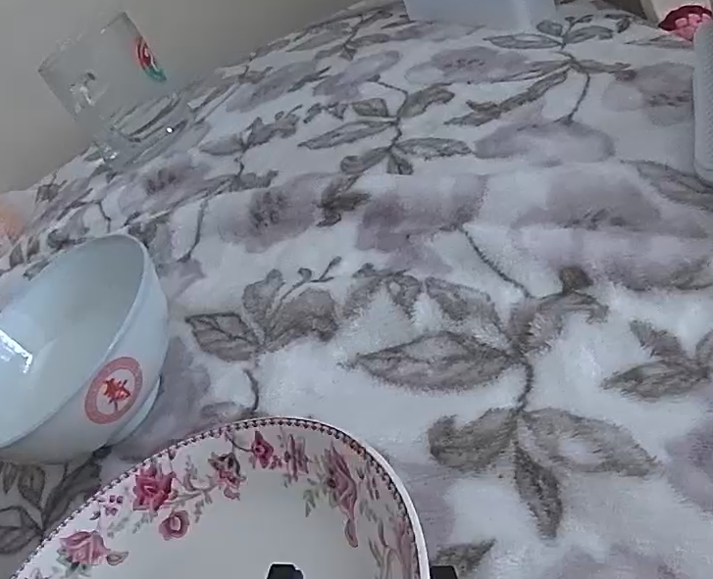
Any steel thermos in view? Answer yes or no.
No.

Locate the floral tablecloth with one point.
(687,439)

